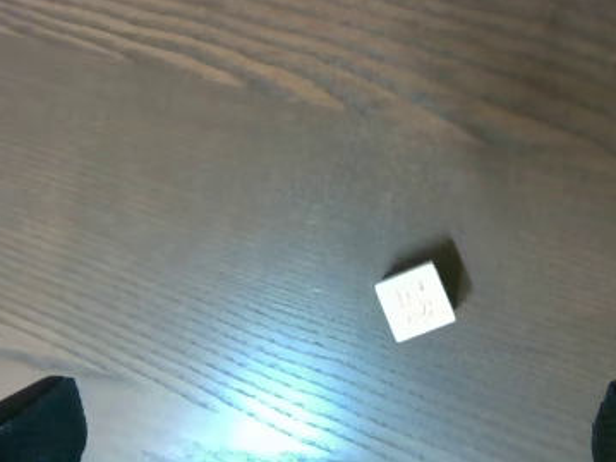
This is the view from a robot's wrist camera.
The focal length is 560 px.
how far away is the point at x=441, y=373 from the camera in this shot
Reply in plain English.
The z-distance from the camera to the point at x=441, y=373 is 29.4 cm.
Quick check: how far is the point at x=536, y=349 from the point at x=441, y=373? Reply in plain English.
In the real scene, the point at x=536, y=349 and the point at x=441, y=373 are separated by 5.0 cm, point to point.
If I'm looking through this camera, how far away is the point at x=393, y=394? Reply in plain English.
The camera is separated from the point at x=393, y=394 by 29.9 cm.
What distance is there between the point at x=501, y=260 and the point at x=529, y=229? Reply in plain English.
The actual distance between the point at x=501, y=260 and the point at x=529, y=229 is close to 2.1 cm.
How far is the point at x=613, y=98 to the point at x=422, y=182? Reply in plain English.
Straight-line distance, the point at x=613, y=98 to the point at x=422, y=182: 10.6 cm.
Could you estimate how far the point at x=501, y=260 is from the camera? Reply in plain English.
The camera is separated from the point at x=501, y=260 by 28.7 cm.
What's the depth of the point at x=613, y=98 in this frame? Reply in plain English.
From the viewpoint of this photo, the point at x=613, y=98 is 27.5 cm away.
